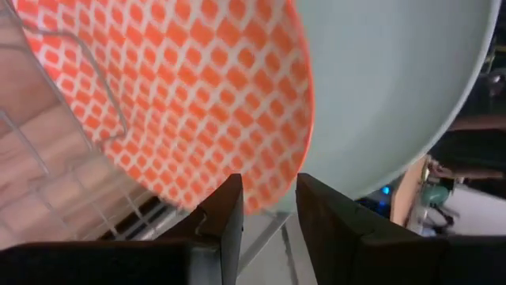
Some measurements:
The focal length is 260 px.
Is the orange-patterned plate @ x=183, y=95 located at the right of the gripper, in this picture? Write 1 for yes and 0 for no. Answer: 0
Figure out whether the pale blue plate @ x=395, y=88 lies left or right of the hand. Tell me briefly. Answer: Right, judging by the image.
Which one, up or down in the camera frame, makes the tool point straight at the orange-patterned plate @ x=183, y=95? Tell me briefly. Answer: That's a move up.
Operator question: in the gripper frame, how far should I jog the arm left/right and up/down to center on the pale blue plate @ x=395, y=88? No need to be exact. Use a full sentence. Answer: It's 84 mm to the right and 30 mm up in the gripper's frame.
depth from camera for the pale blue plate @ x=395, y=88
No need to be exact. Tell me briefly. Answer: It's about 168 mm away.
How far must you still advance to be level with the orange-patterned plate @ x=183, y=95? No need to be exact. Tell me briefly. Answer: 48 mm ahead.
